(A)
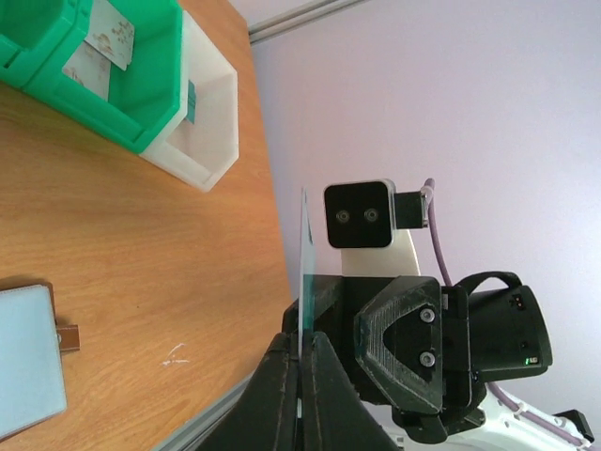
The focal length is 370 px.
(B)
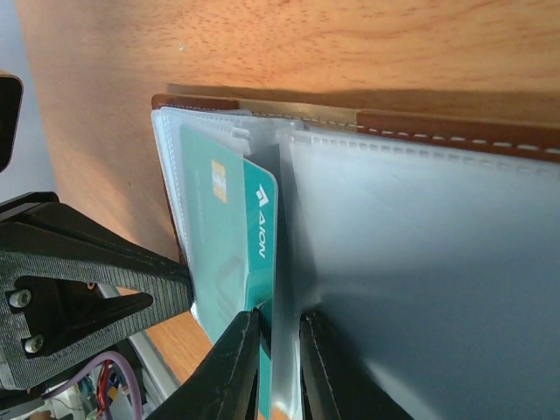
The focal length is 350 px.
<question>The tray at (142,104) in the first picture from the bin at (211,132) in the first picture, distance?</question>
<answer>That's roughly 12.4 cm.</answer>
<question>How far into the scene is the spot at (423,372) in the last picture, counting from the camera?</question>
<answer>I'd estimate 7.2 cm.</answer>
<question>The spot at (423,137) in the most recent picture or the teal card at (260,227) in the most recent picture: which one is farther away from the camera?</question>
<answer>The teal card at (260,227) in the most recent picture, by depth.</answer>
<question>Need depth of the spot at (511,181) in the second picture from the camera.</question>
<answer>Roughly 5.1 cm from the viewpoint.</answer>
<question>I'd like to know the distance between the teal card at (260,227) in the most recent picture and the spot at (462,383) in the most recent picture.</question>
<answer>5.4 cm or so.</answer>
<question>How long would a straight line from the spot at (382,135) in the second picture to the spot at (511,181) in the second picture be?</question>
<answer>That's roughly 2.4 cm.</answer>
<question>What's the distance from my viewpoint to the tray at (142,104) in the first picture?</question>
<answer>Approximately 39.3 cm.</answer>
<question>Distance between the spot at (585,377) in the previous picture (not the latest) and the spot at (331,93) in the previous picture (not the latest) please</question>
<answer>Approximately 70.7 cm.</answer>
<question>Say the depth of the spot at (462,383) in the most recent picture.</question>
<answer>6.5 cm from the camera.</answer>
